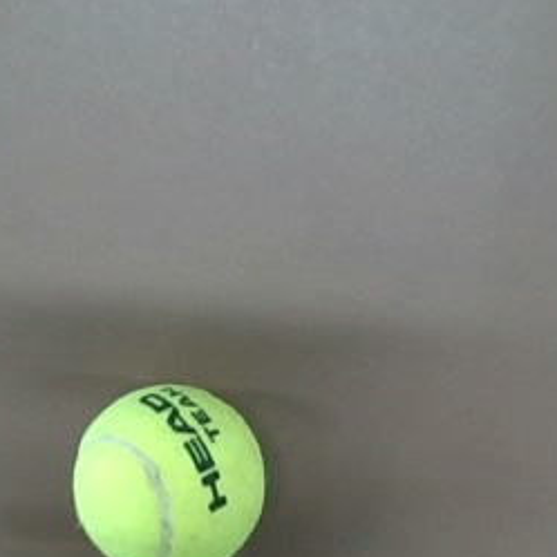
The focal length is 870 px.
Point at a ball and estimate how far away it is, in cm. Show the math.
Location: (168, 479)
Edges: (72, 483), (265, 483)
Apparent size = 265 - 72 = 193 px
Physical size: about 6.5 cm
Depth = focal length * physical size / apparent size = 870 * 6.5 / 193 = 29.3 cm
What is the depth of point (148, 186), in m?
0.31
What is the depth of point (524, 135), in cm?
30.6
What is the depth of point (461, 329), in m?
0.32
